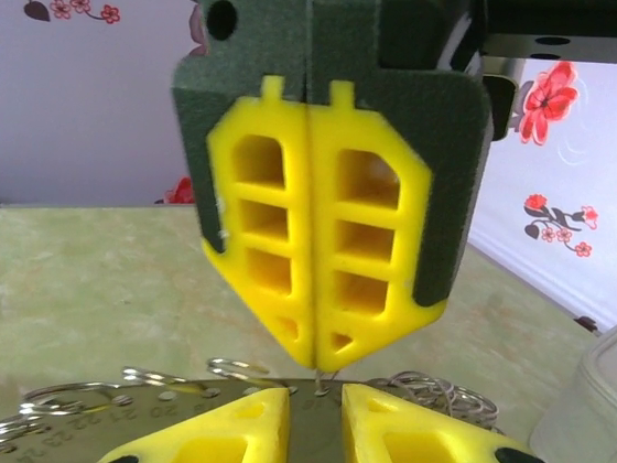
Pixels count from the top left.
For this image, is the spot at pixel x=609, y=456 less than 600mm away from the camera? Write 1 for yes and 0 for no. 1
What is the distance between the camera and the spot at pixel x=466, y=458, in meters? Approx. 0.062m.
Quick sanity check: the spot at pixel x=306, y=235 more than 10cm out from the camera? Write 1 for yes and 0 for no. 0
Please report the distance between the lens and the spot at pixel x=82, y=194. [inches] Approx. 23.0in.
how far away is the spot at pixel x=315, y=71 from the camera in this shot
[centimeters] Approx. 6.1cm.
